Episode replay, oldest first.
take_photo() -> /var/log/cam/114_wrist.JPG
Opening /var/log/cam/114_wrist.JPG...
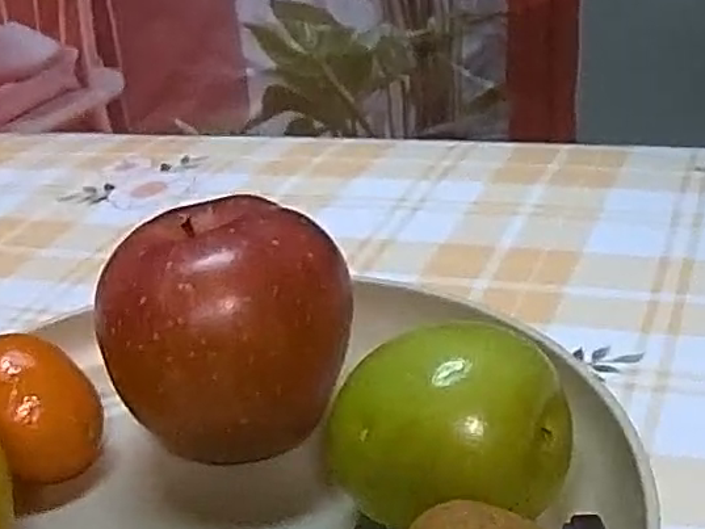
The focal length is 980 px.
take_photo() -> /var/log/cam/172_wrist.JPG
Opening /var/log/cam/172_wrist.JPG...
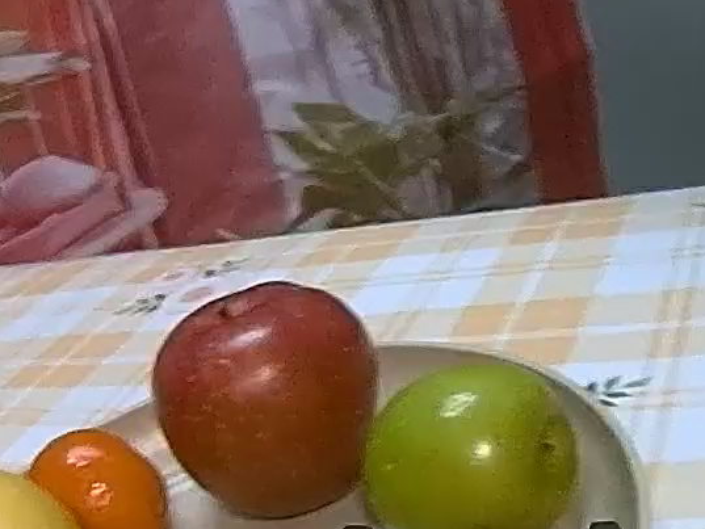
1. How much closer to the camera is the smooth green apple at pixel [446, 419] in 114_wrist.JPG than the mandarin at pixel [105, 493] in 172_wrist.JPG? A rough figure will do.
7 cm
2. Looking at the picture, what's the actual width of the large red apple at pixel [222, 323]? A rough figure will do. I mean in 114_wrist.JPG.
about 6 cm
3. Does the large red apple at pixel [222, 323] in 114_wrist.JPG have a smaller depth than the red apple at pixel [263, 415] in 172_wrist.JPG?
yes
